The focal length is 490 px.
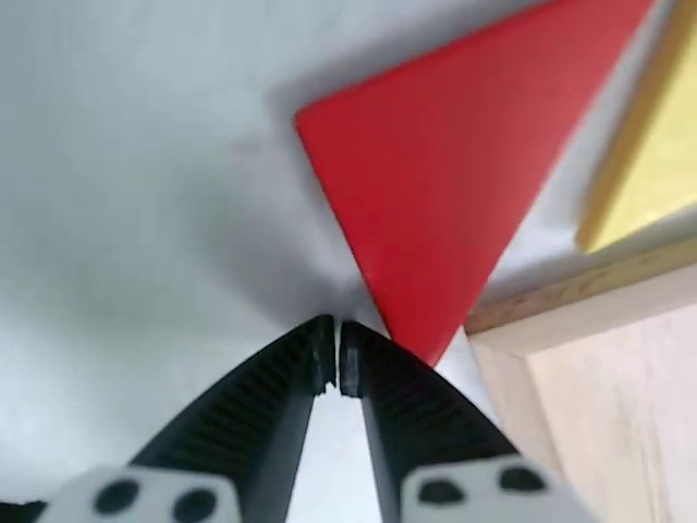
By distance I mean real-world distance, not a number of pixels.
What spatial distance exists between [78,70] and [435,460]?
0.325ft

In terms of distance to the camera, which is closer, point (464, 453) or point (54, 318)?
point (464, 453)

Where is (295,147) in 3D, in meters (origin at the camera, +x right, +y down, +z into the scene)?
(-0.014, -0.025, 0.106)

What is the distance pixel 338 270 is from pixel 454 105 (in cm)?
4.7

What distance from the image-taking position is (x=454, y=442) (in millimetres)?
86

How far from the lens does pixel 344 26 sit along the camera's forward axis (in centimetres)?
9.5

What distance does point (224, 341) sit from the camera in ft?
0.419

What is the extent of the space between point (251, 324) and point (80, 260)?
42 mm

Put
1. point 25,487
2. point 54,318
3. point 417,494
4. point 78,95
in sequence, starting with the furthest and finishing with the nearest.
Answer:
point 25,487
point 54,318
point 78,95
point 417,494

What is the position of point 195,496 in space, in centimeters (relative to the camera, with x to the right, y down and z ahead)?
(-2.5, 3.5, 7.3)

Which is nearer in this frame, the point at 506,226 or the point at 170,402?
the point at 506,226

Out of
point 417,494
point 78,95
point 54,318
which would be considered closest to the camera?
point 417,494

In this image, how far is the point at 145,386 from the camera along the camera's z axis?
0.134 metres

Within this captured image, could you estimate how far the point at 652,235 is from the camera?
13.0 cm

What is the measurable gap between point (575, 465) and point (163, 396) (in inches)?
4.79

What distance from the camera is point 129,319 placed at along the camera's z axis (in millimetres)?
124

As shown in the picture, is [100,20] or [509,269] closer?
[100,20]

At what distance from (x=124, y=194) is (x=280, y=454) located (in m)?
0.065

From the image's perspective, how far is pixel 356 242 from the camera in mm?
114

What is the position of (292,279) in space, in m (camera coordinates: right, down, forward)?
(-0.017, 0.004, 0.120)

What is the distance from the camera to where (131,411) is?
0.138 m

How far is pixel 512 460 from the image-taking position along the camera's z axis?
0.261 ft

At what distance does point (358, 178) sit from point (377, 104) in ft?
0.052
